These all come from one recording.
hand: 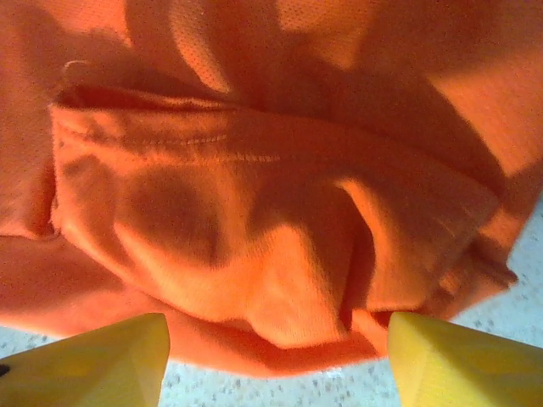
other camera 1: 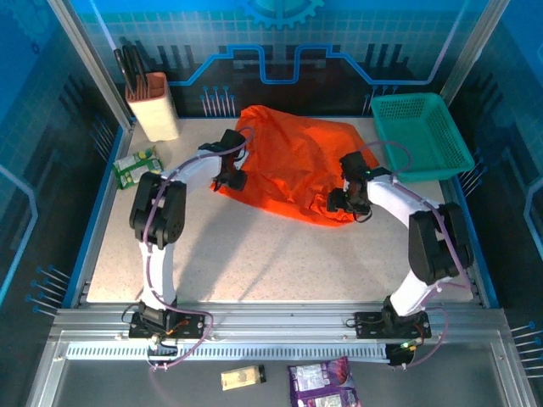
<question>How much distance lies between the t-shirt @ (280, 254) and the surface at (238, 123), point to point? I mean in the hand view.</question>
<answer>Around 1.8 in</answer>
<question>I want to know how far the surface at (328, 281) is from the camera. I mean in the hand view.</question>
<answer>Around 4.1 in</answer>
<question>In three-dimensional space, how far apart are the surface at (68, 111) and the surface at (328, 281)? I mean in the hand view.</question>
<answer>Around 3.9 in</answer>
